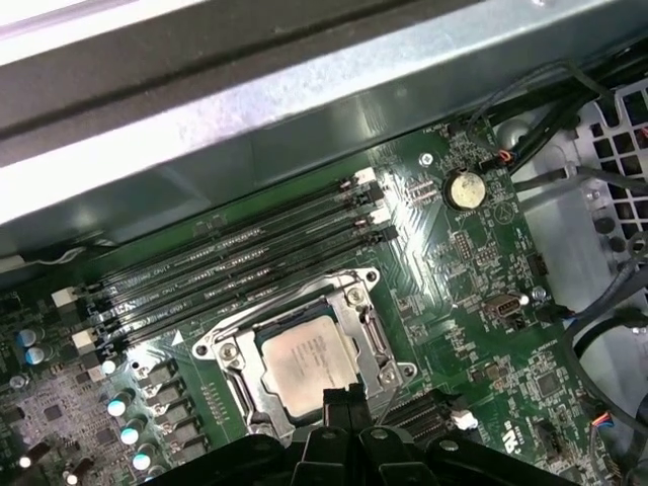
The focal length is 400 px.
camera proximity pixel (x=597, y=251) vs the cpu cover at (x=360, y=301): the cpu cover at (x=360, y=301)
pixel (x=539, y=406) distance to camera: 23 centimetres
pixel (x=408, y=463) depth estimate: 9 centimetres
